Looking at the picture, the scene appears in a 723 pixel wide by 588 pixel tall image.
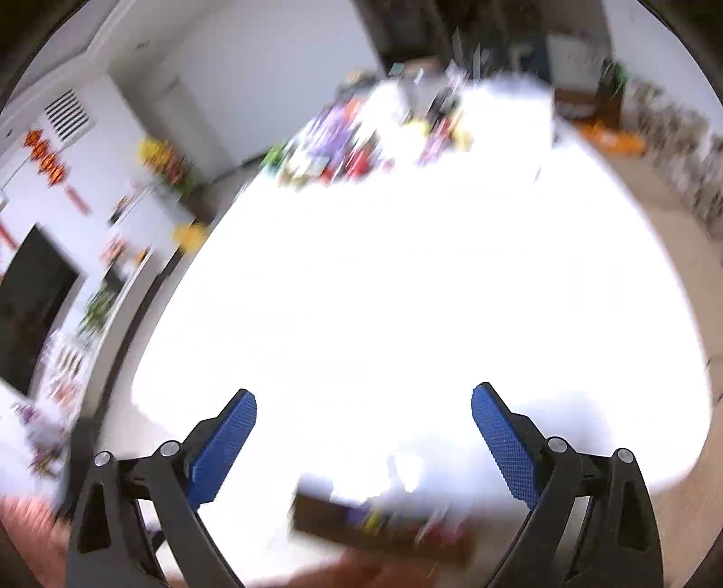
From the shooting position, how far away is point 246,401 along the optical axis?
99 mm

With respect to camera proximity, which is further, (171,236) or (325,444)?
(171,236)

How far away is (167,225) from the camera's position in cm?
220.7

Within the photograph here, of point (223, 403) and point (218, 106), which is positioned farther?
point (218, 106)

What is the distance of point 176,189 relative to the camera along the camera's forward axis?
83.72 inches

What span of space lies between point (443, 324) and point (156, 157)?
3058 millimetres

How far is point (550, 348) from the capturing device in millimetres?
194

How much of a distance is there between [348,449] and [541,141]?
0.53 m

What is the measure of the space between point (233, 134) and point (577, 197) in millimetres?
4114

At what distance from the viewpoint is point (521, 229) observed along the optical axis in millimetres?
272

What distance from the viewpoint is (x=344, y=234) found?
0.36 metres

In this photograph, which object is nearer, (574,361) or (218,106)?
(574,361)

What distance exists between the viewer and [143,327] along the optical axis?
6.099 ft

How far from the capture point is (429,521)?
15.3 cm

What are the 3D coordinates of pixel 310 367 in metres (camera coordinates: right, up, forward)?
(-0.051, -0.052, 0.260)

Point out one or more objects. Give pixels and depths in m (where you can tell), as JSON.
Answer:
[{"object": "brown cardboard box", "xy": [380, 525]}, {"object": "bright white worktop", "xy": [407, 294], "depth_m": 0.272}, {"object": "dark screen", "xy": [32, 299]}]

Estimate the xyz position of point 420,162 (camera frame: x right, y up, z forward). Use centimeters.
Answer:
(9.6, 25.5, 41.0)

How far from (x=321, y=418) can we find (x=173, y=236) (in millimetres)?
2953
